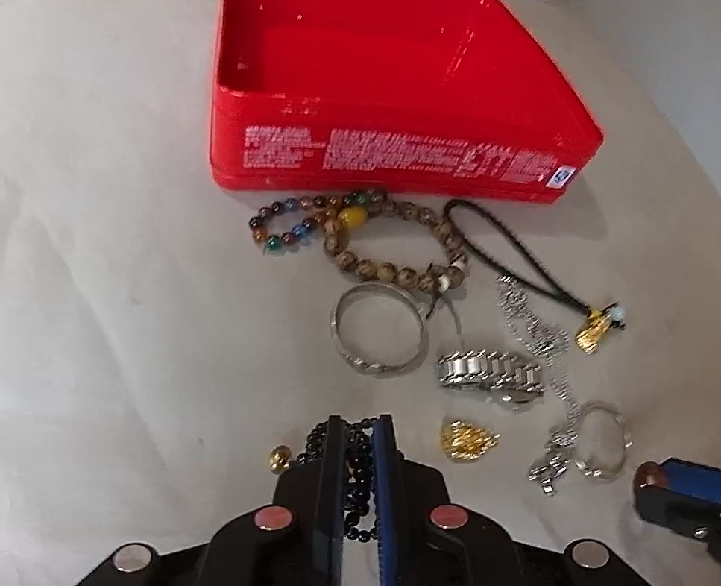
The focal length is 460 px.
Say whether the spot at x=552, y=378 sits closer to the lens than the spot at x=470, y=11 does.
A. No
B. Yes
B. Yes
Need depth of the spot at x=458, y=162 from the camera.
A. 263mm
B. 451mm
A. 263mm
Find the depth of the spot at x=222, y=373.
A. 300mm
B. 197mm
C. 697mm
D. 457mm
B. 197mm
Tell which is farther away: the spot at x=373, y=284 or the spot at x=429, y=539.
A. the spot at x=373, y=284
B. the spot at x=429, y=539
A. the spot at x=373, y=284
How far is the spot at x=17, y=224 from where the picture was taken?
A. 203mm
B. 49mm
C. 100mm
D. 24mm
A. 203mm
